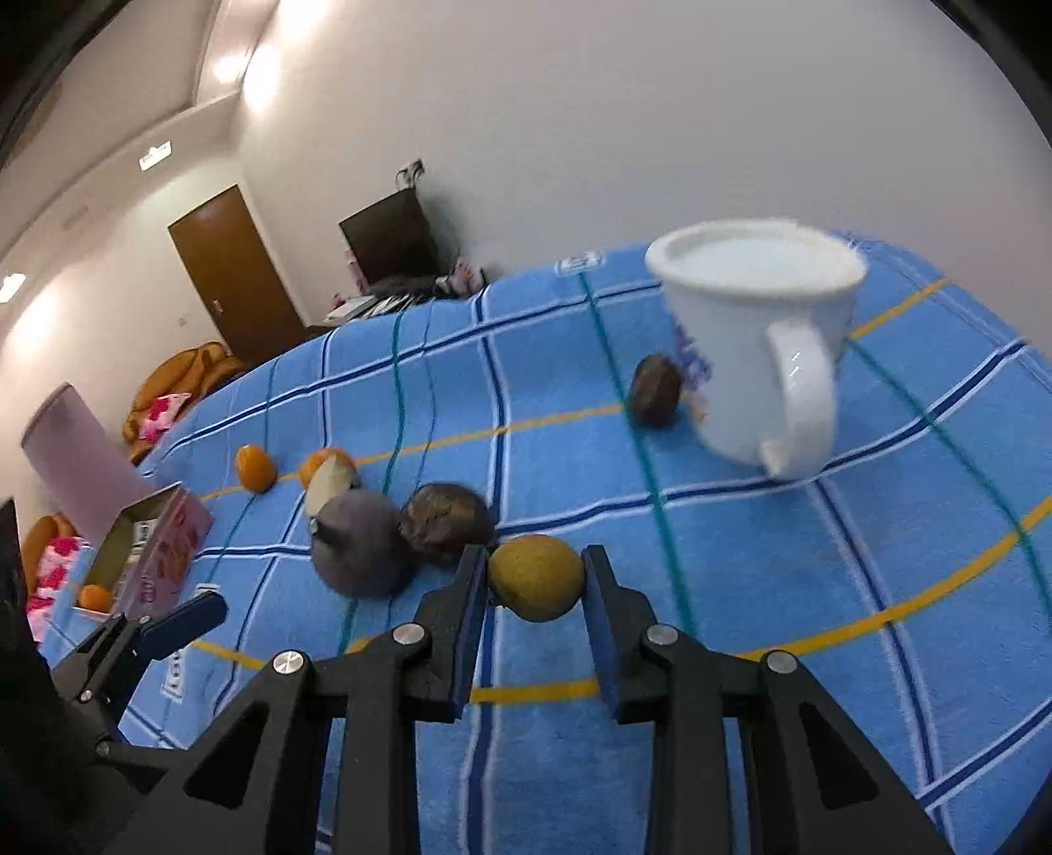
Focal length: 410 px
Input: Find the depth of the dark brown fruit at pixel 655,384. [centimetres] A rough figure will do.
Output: Approximately 20 centimetres
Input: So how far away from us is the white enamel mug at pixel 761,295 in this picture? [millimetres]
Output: Approximately 112 millimetres
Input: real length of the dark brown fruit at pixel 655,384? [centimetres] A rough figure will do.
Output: Approximately 4 centimetres
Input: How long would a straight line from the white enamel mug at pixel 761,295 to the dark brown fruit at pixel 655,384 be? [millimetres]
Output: Approximately 88 millimetres
